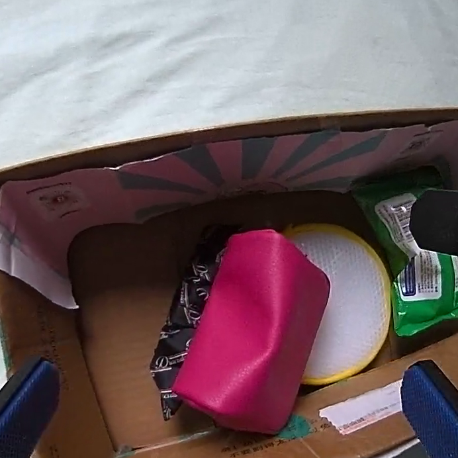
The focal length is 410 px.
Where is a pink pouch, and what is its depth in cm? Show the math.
Pixel: (255, 335)
Edges: (222, 425), (291, 243)
Span in pixels = √((291 - 222)² + (425 - 243)²) = 195 px
Real span ≈ 10.0 cm
Distance from the camera = focal length · real span / span in pixels = 410 · 10.0 / 195 = 21.0 cm
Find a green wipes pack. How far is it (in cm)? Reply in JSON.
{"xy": [431, 290], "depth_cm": 25.4}
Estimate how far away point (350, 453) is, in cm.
17.4
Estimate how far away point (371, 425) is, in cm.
19.2
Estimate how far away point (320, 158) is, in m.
0.23
